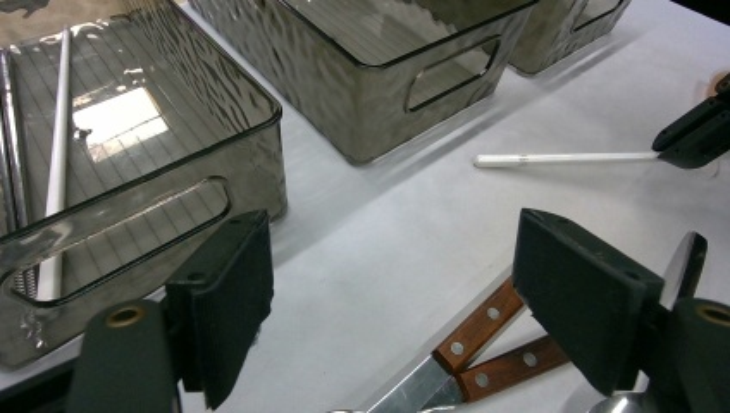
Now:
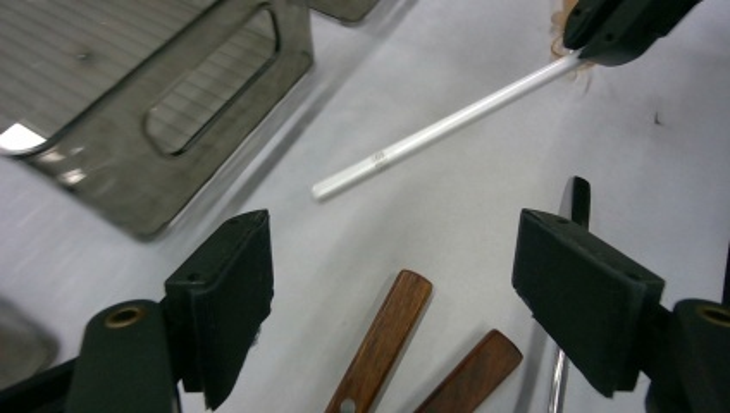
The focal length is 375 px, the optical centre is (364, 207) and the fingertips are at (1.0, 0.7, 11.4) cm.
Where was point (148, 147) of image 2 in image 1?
[403, 99]
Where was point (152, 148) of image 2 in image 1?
[404, 101]
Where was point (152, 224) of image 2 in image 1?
[368, 153]
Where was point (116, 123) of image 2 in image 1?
[400, 75]
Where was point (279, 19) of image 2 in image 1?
[499, 49]
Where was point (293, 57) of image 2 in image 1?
[488, 80]
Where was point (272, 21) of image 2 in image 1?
[495, 49]
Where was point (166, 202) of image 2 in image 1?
[386, 140]
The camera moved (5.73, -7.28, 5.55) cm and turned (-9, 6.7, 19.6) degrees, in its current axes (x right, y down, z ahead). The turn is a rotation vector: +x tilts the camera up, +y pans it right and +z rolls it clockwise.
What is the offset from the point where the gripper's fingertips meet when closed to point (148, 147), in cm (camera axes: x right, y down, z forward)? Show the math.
In image 1: (403, 99)
Lens distortion: small
With the camera's turn undone = (403, 99) rotated by (9, -6.7, -19.6) degrees = (310, 33)
Disparity in x = 310 − 148 = 162 px
Pixels from centre = 310 − 364 = -54 px
Depth = (focal length × move right − pixels from centre × move ahead) ÷ disparity = (375 × 5.73 − (-54) × 5.55) ÷ 162 = (2148.75 − (-299.7)) ÷ 162 = 2448.45 ÷ 162 = 15.1 cm
Right of the camera = (x − centre x) × depth ÷ focal length = (148 − 364) × 15.1 ÷ 375 = -8.7 cm
Down from the camera = (y − centre y) × depth ÷ focal length = (147 − 207) × 15.1 ÷ 375 = -2.4 cm
From the fingertips = (right, down, depth) − fingertips = (-8.7, -2.4, 15.1) − (1.0, 0.7, 11.4) = (-9.7, -3.1, 3.7) cm
Would the fingertips close on that exact spot? no
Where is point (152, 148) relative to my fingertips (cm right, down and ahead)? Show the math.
In image 1: (404, 101)
Lens distortion: small
With the camera's turn undone = (404, 101) rotated by (9, -6.7, -19.6) degrees = (311, 35)
Disparity in x = 311 − 152 = 159 px
Pixels from centre = 311 − 364 = -53 px
Depth = (focal length × move right − pixels from centre × move ahead) ÷ disparity = (375 × 5.73 − (-53) × 5.55) ÷ 159 = (2148.75 − (-294.15)) ÷ 159 = 2442.9 ÷ 159 = 15.4 cm
Right of the camera = (x − centre x) × depth ÷ focal length = (152 − 364) × 15.4 ÷ 375 = -8.7 cm
Down from the camera = (y − centre y) × depth ÷ focal length = (148 − 207) × 15.4 ÷ 375 = -2.4 cm
From the fingertips = (right, down, depth) − fingertips = (-8.7, -2.4, 15.4) − (1.0, 0.7, 11.4) = (-9.7, -3.1, 4.0) cm
Would the fingertips close on that exact spot? no
